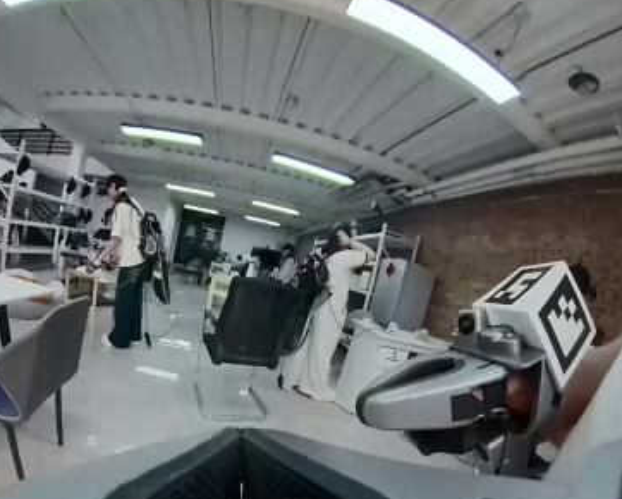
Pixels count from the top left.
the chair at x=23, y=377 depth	0.37 m
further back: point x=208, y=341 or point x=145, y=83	Point x=145, y=83
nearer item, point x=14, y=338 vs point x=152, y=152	Point x=14, y=338
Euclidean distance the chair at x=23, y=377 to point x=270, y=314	1.32 m
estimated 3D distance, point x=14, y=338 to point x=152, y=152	3.93 m
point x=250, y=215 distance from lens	5.06 m
